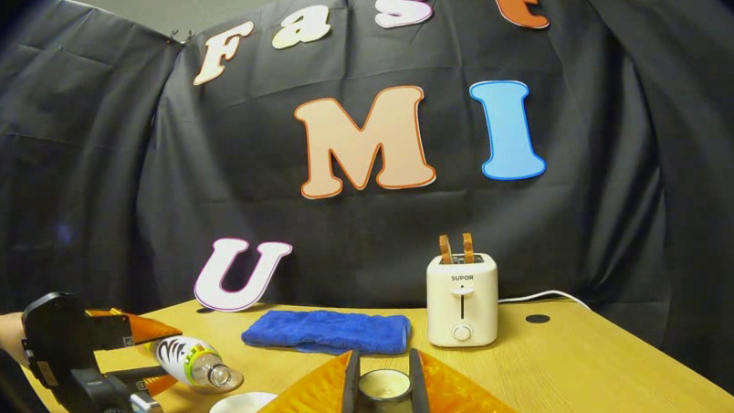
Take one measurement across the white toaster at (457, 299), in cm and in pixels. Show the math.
Actual size ≈ 12.2 cm
Opposite edges: (427, 299), (498, 299)
Size in pixels = 498 - 427 = 71 px
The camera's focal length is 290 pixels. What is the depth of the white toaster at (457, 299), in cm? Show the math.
Depth = focal length * actual size / size in pixels = 290 * 12.2 / 71 = 49.8 cm
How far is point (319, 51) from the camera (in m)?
0.818
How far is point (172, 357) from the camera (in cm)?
26.3
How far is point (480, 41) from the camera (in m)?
0.691
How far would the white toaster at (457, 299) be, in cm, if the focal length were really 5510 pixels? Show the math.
Depth = focal length * actual size / size in pixels = 5510 * 12.2 / 71 = 946.8 cm
